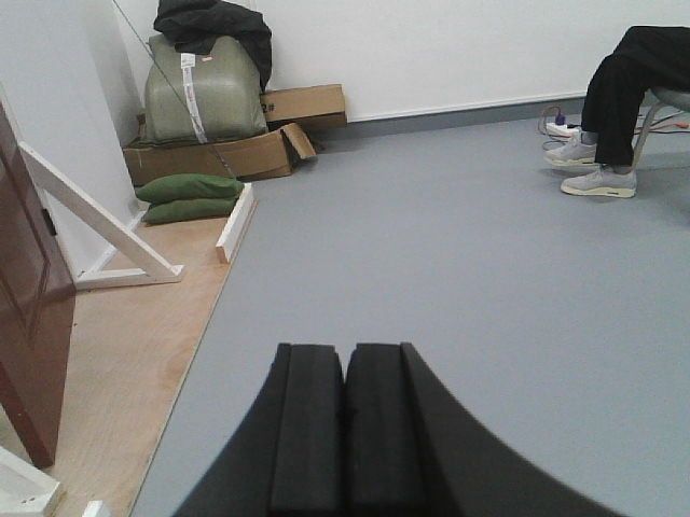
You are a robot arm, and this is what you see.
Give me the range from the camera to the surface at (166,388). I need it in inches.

It's 58.2 in away.

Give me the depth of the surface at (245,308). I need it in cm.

180.8 cm from the camera.

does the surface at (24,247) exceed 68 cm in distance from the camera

Yep.

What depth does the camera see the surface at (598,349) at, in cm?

I'd say 143.7 cm.

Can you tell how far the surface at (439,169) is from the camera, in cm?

The camera is 274.3 cm from the surface at (439,169).

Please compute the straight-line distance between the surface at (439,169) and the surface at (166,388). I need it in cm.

177.4 cm

